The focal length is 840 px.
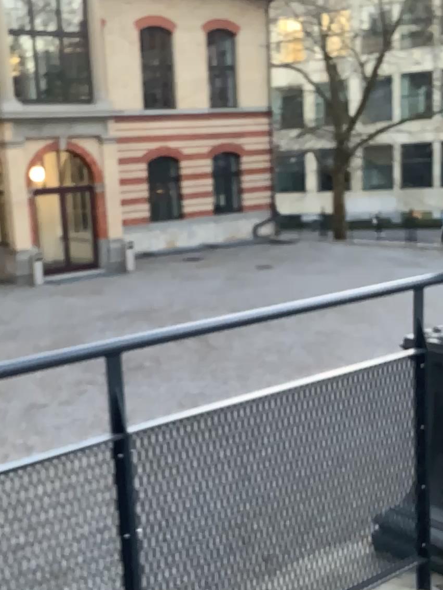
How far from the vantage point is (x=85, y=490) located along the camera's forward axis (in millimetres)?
1840

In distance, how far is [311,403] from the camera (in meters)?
2.29

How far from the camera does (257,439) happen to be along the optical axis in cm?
217

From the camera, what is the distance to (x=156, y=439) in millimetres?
1948

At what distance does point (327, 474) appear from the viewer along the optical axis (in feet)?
7.71

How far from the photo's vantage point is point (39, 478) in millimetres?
1750

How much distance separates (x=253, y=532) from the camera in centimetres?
219

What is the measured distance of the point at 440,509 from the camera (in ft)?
9.04
